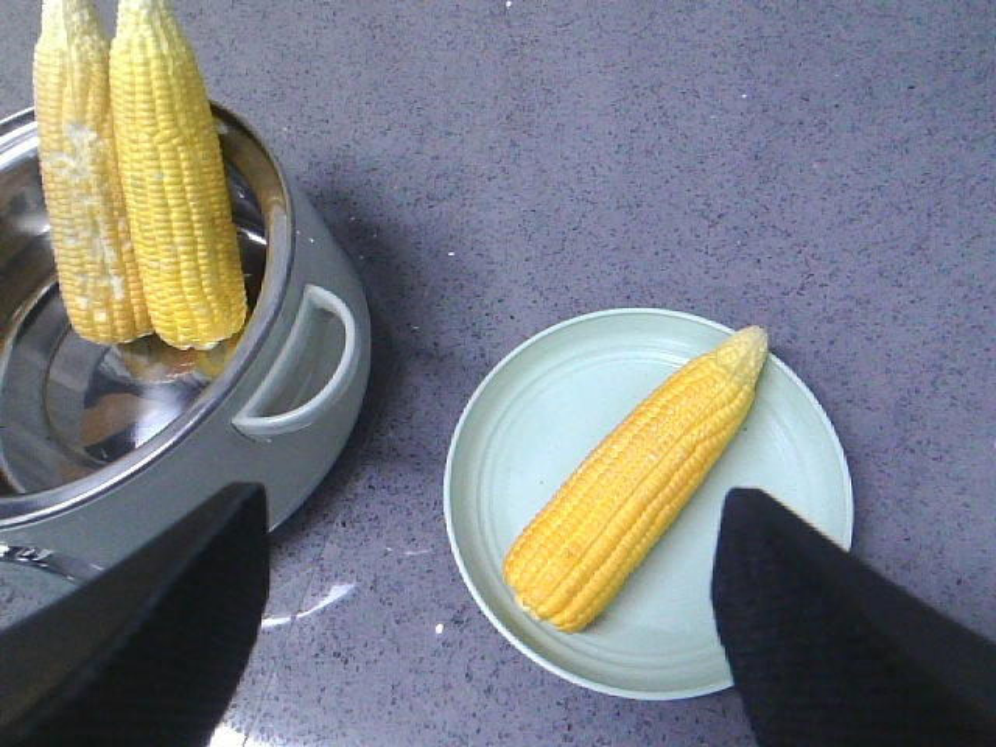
Tell me whether the light green plate is left or right of the end effector. Tell me briefly.
Right for the light green plate.
If we only count the gripper's forward direction, how far is the light green plate from the fingertips (millimetres)? Tell me briefly.
The light green plate: 288 mm.
